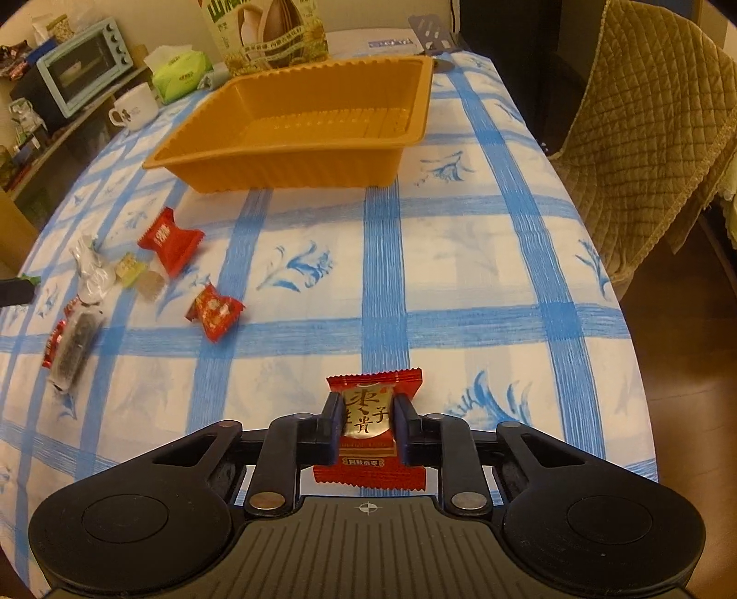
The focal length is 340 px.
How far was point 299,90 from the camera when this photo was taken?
36.4 cm

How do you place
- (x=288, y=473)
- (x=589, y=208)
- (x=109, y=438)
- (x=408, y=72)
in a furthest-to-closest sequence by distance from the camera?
(x=589, y=208)
(x=408, y=72)
(x=109, y=438)
(x=288, y=473)

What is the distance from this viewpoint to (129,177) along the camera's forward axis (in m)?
0.402

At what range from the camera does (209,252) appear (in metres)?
0.277

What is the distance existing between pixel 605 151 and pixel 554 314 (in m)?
0.695

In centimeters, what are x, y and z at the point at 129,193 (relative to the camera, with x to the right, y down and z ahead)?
(-33.5, -17.6, 37.4)

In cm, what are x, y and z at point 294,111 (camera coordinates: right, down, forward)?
(-9.7, -27.2, 38.6)

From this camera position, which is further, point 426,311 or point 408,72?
point 408,72

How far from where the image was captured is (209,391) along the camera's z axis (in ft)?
0.693

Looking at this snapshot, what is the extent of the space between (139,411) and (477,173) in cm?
34.8

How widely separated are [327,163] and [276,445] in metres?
0.244

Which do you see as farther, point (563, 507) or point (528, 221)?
point (528, 221)

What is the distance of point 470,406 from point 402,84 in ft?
1.185

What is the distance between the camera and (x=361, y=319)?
0.737 feet

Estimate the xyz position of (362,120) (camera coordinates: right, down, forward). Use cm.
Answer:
(-0.7, -23.4, 36.0)

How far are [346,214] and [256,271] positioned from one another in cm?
8.6

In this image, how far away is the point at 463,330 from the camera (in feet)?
0.693

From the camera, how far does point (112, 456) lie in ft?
0.630

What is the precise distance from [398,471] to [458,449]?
63 millimetres

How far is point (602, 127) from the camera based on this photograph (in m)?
0.573

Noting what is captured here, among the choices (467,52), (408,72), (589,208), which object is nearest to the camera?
(408,72)

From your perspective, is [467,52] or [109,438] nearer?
[109,438]

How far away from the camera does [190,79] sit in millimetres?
551
